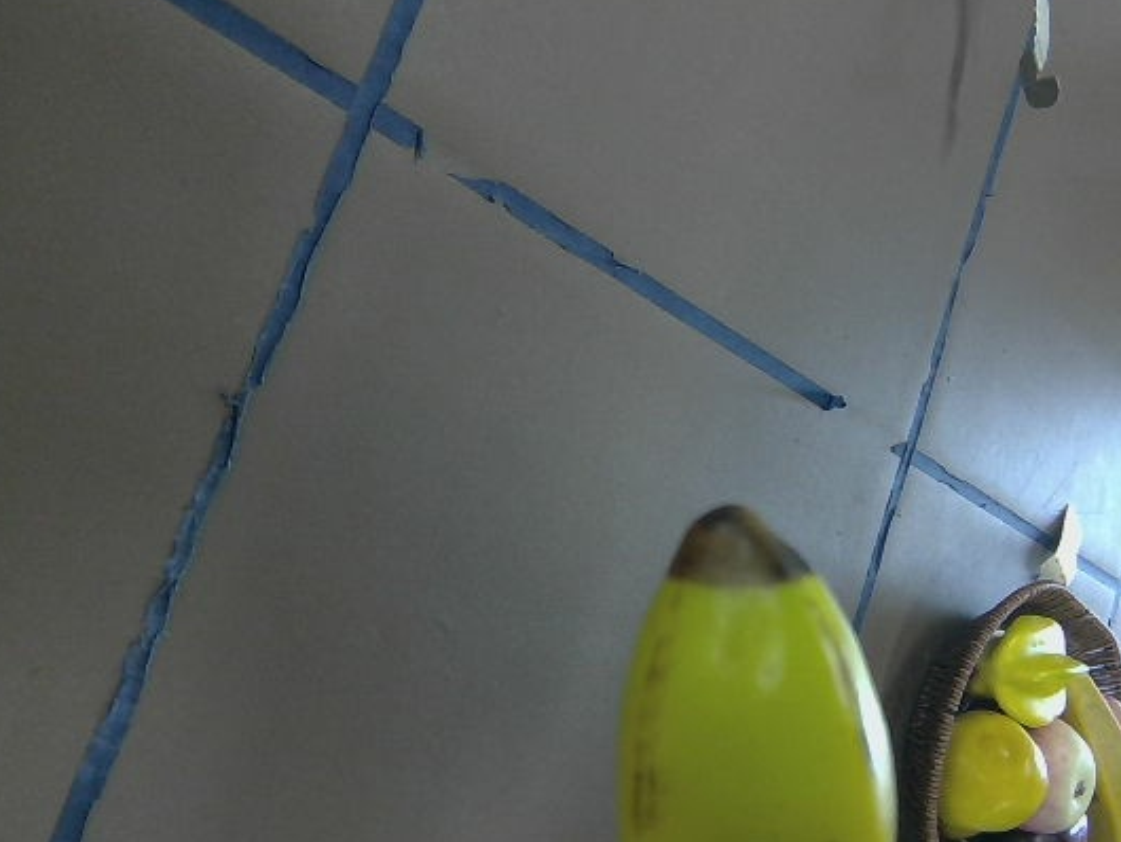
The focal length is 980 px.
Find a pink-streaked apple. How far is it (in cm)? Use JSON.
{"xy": [1073, 769], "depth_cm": 64.8}
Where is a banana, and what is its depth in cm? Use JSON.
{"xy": [758, 775], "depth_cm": 11.6}
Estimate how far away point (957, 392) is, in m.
0.640
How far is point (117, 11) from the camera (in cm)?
28.3
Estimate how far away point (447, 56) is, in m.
0.358
